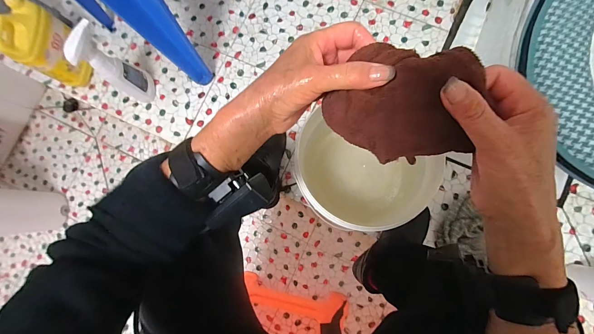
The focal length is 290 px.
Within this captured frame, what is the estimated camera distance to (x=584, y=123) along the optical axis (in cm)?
36.4

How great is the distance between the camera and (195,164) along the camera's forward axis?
0.784 ft

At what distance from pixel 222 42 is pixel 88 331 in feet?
2.65

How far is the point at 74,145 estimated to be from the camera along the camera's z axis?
1124 millimetres

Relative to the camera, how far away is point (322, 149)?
72.3cm

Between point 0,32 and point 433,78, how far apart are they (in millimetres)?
921

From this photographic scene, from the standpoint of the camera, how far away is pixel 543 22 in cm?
38.8

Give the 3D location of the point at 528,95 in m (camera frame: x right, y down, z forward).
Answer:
(0.161, -0.050, 0.201)

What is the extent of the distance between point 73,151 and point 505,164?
4.489ft

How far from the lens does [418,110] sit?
0.729 feet

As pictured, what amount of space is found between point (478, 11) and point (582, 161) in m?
0.63

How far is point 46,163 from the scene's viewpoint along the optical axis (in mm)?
1124

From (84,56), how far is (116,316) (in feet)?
2.01

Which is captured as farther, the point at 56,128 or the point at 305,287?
the point at 56,128

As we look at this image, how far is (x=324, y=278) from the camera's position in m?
0.95

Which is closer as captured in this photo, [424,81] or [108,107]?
[424,81]

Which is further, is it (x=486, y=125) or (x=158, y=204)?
(x=158, y=204)

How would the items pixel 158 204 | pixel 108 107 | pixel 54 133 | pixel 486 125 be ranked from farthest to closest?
pixel 54 133, pixel 108 107, pixel 158 204, pixel 486 125

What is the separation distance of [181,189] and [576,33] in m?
0.52

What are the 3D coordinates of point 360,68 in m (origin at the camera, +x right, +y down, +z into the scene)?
(0.047, -0.073, 0.215)

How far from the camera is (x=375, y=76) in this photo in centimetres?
21.5

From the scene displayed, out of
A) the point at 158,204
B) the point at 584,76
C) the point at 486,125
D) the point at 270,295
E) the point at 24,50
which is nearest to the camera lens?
the point at 486,125

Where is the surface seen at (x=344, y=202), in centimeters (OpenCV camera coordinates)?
(12.0, 8.9, 73.6)
